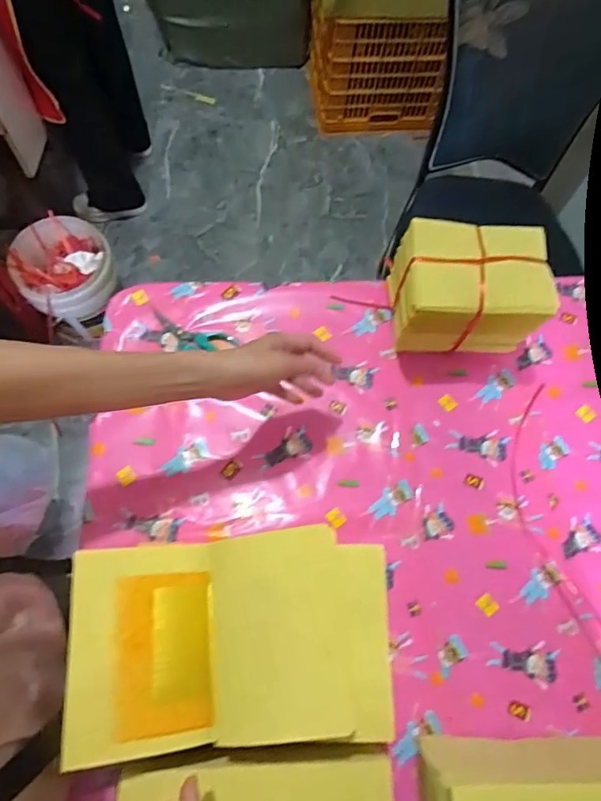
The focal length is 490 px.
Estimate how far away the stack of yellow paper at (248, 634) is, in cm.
41.6
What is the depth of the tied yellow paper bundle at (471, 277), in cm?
62.5
